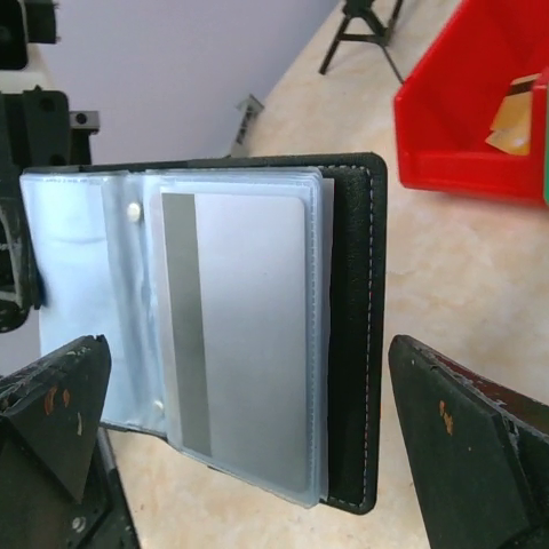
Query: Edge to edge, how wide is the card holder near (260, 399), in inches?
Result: The real width of the card holder near (260, 399) is roughly 3.7in.
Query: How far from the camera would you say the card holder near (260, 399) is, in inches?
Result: The card holder near (260, 399) is at a depth of 5.5in.
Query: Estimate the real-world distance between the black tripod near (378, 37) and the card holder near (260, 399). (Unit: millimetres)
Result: The distance from the black tripod near (378, 37) to the card holder near (260, 399) is 532mm.
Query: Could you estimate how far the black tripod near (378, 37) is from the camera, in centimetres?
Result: The estimated depth of the black tripod near (378, 37) from the camera is 55.4cm.
